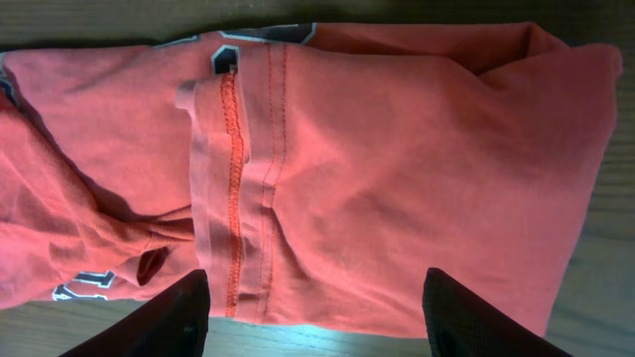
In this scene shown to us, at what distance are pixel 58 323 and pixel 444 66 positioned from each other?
337mm

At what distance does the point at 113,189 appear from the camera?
19.2 centimetres

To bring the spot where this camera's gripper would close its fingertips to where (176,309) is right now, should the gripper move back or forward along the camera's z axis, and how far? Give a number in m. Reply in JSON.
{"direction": "back", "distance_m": 0.020}

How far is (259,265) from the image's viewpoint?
0.598 feet

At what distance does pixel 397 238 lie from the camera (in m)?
0.162

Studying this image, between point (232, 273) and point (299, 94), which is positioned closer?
point (299, 94)

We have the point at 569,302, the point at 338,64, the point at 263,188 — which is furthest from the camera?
the point at 569,302

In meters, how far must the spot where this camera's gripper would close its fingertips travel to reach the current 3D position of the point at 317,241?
0.076

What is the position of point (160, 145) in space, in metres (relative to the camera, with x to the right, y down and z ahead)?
(-0.086, -0.018, 0.179)

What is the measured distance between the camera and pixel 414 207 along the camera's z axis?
6.10 inches

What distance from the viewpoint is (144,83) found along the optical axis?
0.551 feet

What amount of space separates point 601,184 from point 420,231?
0.341 ft

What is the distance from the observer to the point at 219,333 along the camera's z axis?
0.790 ft

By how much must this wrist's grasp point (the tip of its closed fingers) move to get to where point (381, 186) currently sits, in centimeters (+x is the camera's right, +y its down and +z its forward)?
(3.3, -3.0, 6.1)

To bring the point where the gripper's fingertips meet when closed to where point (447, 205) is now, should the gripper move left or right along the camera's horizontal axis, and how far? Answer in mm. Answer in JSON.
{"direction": "right", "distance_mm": 62}

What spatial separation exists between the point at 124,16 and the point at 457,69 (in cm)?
17.3

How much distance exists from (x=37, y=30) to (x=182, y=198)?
4.95 inches

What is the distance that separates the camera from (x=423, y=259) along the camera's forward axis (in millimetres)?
163

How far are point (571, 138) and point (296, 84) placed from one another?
0.117m

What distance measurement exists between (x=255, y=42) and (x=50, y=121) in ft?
0.437

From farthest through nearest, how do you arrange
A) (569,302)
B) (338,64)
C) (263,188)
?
(569,302) → (263,188) → (338,64)

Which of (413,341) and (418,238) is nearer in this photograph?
(418,238)

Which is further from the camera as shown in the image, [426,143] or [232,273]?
[232,273]

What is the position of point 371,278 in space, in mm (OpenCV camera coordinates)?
(31, 54, 173)

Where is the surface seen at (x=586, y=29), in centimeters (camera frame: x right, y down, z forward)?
(12.6, -6.9, 14.8)

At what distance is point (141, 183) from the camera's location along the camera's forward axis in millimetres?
188

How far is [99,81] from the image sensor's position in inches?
6.81
